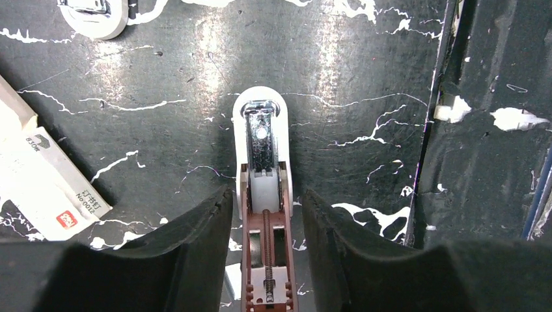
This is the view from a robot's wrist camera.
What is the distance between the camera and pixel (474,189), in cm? Somewhere near 17 cm.
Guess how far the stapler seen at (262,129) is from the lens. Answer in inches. The depth is 6 in.
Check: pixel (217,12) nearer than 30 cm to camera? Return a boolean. True
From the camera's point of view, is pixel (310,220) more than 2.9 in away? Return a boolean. True
